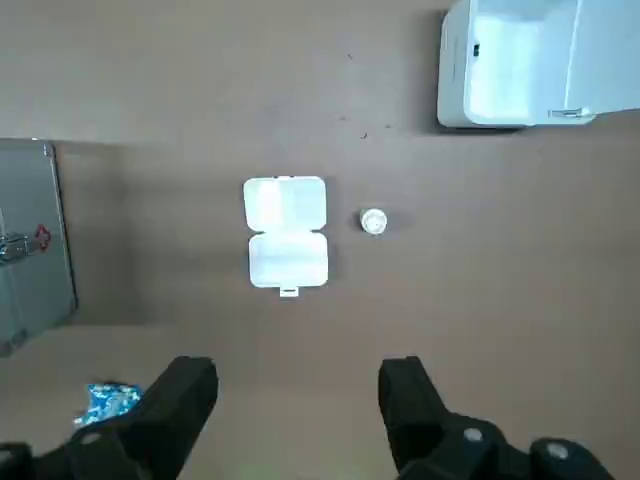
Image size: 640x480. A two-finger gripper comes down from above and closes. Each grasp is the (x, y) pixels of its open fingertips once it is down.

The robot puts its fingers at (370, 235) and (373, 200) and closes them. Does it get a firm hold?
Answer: Yes

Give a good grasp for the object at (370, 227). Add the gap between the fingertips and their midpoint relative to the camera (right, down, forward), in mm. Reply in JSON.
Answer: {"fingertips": [[356, 229], [386, 206]], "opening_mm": 52, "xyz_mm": [66, -36, 531]}

